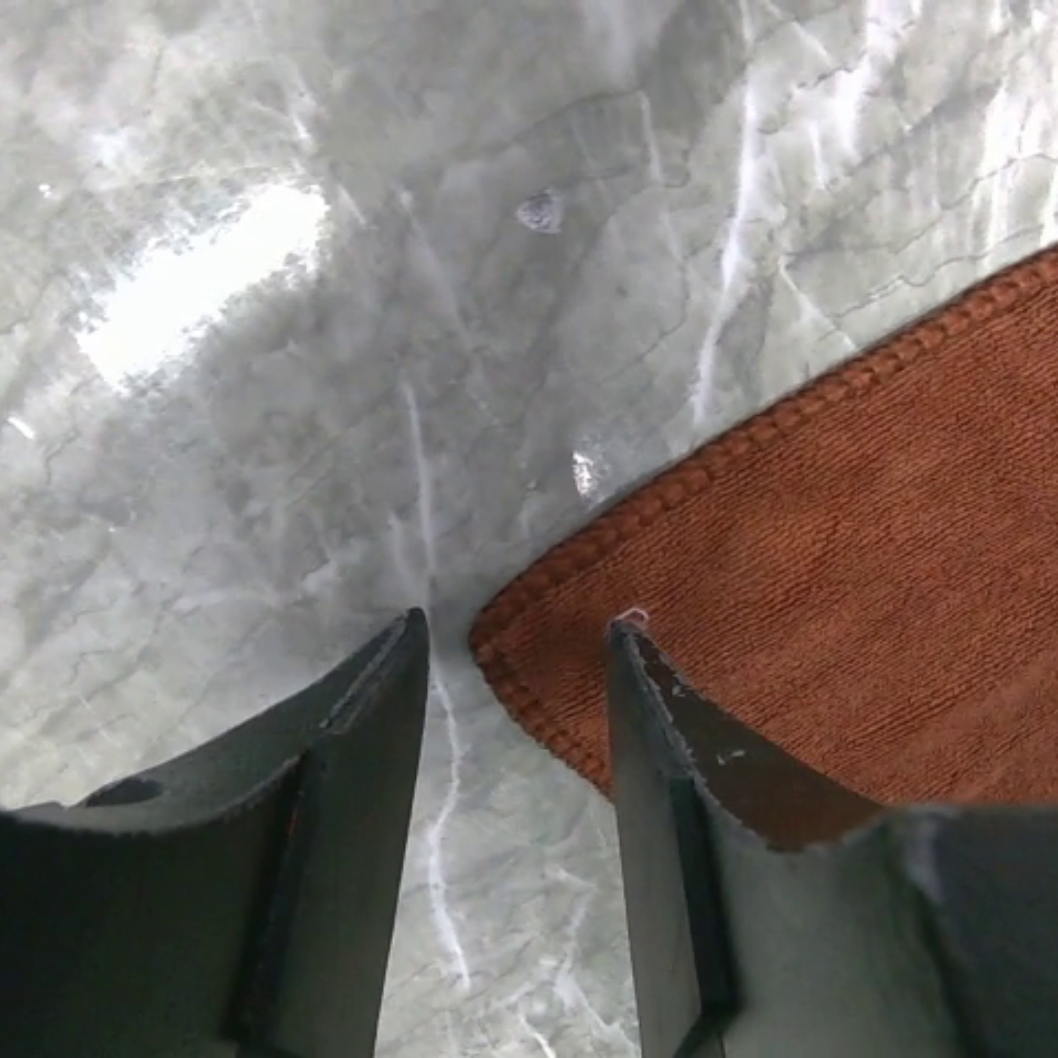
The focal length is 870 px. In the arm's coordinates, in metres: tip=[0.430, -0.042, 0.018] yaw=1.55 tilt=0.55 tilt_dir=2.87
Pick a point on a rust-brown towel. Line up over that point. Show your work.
Rust-brown towel: pixel (962, 571)
Going straight down, the gripper lands at: (513, 625)
Gap right in the picture ~ 0.086 m
Gap up in the picture ~ 0.006 m
Picture right, in the arm's axes = (cos(yaw), sin(yaw)) = (cos(1.55), sin(1.55)) = (0.021, 1.000)
Picture up, in the arm's axes = (-sin(yaw), cos(yaw)) = (-1.000, 0.021)
Move = gap right * picture right + gap up * picture up = 0.086 * (0.021, 1.000) + 0.006 * (-1.000, 0.021) = (-0.004, 0.086) m
Goal = tip + move = (0.430, -0.042) + (-0.004, 0.086) = (0.426, 0.044) m
Distance to move = sqrt((-0.004)**2 + 0.086**2) = 0.086 m
Lined up before moving (within 0.02 m)? 0.086 >= 0.02, so no
